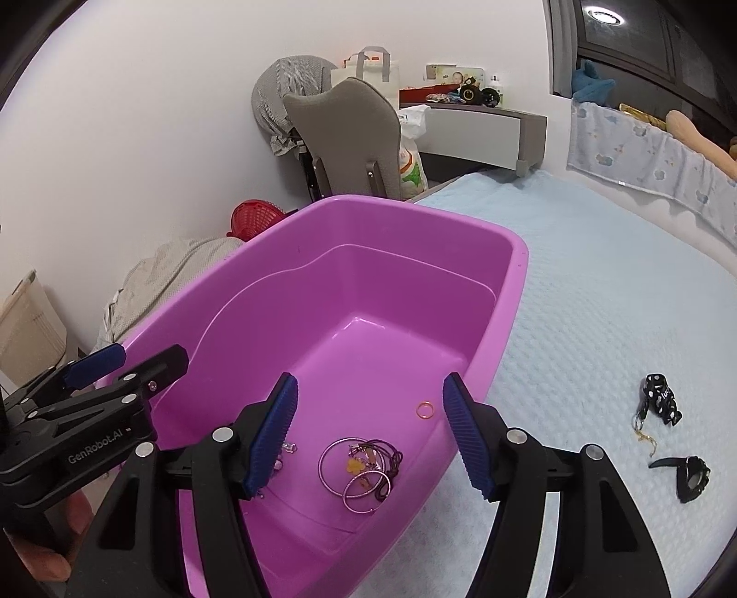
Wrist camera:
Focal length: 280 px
Query: distance camera pixel [316, 248]
I need it in centimeters. Tell me briefly.
Result: Approximately 34.6 cm.
Query: Give the depth of pixel [271, 434] relative to the camera. I need it in centimeters. Answer in a sentence.
Result: The depth is 8.5 cm.
Query: What's the depth to pixel [550, 199], in centimeters? Tell me briefly.
Result: Somewhere near 73.9 cm.
Query: If you measured from the camera, how much farther would pixel [366, 176] be than pixel [467, 208], in centimeters? Answer in a sentence.
Result: The gap is 13.9 cm.
Query: Which is closer: pixel [354, 381], pixel [206, 386]? Tell me briefly.
Result: Should be pixel [206, 386].
Query: If I drew a straight line from pixel [366, 176] to pixel [467, 208], how long would it be, in centimeters? Tell me briefly.
Result: Approximately 34.0 cm.
